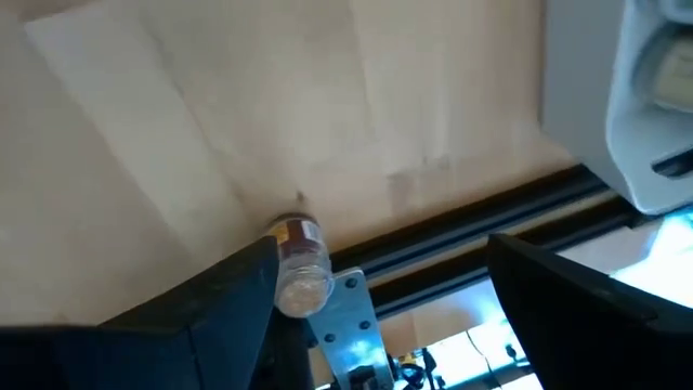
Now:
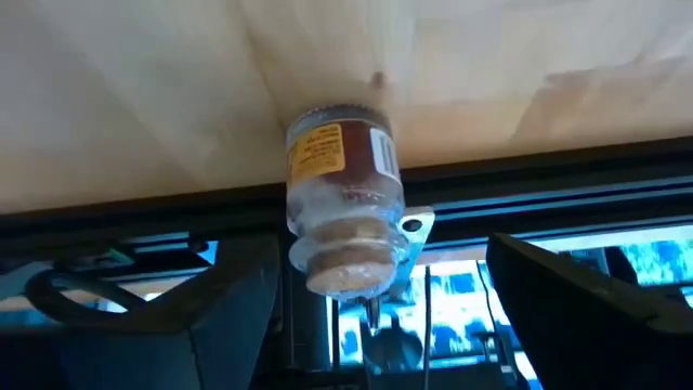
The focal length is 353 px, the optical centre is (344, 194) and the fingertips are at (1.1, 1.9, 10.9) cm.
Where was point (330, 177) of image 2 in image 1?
[282, 245]
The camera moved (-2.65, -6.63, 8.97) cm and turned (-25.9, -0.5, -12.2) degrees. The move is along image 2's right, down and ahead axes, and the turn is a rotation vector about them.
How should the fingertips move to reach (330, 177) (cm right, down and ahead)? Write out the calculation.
Same point in image 1: (282, 245)
Lens distortion: small
Without the rotation = (282, 245) rotated by (25.9, 0.5, 12.2) degrees = (290, 68)
Parallax in y = 68 − 177 = -109 px
Pixels from centre = 68 − 194 = -126 px
Depth = (focal length × move down − pixels from centre × move ahead) / parallax = (353 × (-6.63) − (-126) × 8.97) / (-109) = (-2340.39 − (-1130.22)) / (-109) = -1210.17 / (-109) = 11.1 cm
Right of the camera = (x − centre x) × depth / focal length = (330 − 344) × 11.1 / 353 = -0.4 cm
Down from the camera = (y − centre y) × depth / focal length = (177 − 194) × 11.1 / 353 = -0.5 cm
Offset = (right, down, depth) − fingertips = (-0.4, -0.5, 11.1) − (1.1, 1.9, 10.9) = (-1.5, -2.4, 0.2) cm
Between the fingers? no
